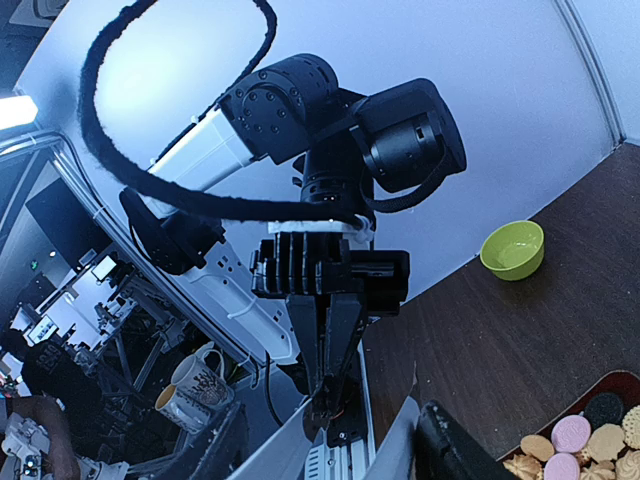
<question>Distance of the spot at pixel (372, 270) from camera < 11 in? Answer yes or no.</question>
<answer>Yes</answer>
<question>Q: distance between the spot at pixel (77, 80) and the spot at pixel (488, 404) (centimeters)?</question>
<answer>Around 90.0 cm</answer>
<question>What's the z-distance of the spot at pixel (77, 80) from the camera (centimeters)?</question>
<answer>Around 51.1 cm</answer>
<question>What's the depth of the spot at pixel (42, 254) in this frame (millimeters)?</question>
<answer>Around 3149 mm</answer>
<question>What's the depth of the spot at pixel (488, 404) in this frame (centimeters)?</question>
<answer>Around 36.2 cm</answer>
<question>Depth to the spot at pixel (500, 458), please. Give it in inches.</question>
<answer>Around 11.0 in</answer>
